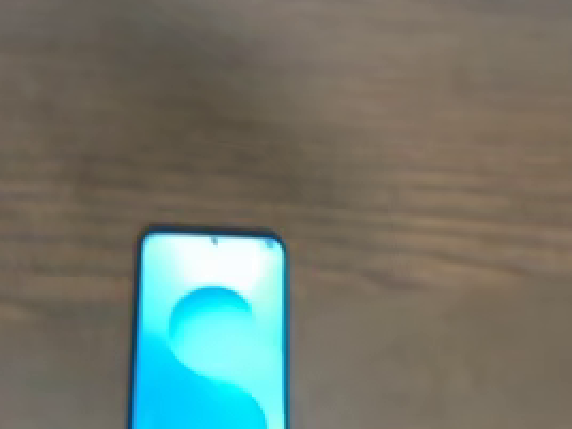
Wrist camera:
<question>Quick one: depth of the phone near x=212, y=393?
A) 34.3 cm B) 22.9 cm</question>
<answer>A)</answer>
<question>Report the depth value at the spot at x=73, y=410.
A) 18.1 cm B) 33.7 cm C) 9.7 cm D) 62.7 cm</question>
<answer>B)</answer>
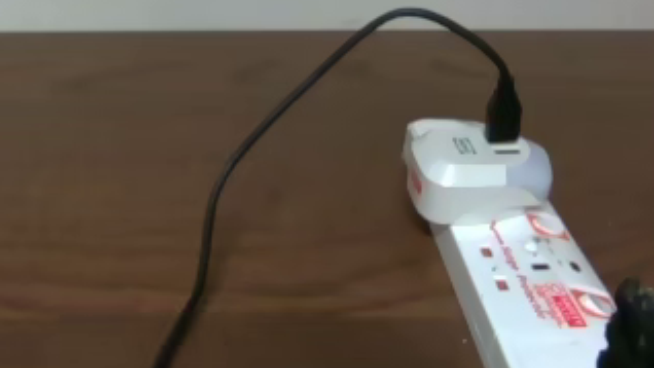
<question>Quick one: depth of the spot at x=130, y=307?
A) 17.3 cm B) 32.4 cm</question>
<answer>B)</answer>
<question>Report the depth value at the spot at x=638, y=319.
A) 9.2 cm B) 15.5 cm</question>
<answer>A)</answer>
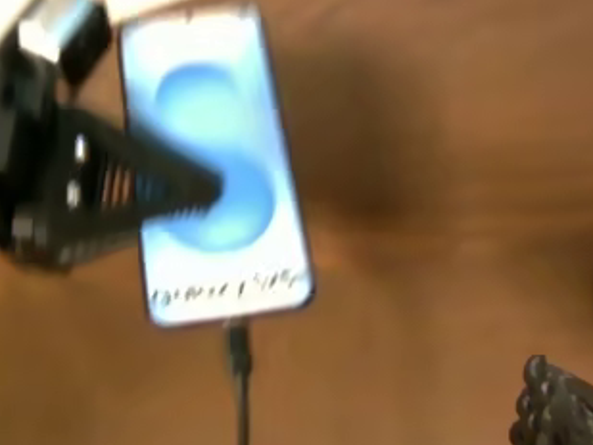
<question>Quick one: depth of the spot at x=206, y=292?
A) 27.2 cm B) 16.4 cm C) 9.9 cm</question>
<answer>A)</answer>
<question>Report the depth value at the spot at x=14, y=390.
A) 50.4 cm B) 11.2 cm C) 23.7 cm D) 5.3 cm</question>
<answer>A)</answer>
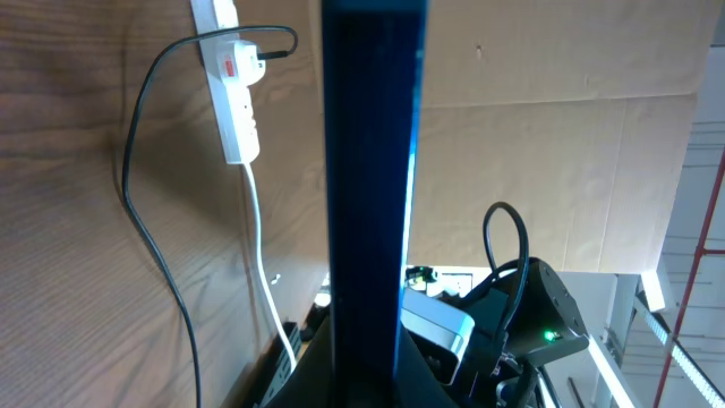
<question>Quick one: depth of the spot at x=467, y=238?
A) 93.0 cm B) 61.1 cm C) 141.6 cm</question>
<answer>A)</answer>
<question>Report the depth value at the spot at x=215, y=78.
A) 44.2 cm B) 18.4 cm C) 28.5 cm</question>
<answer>A)</answer>
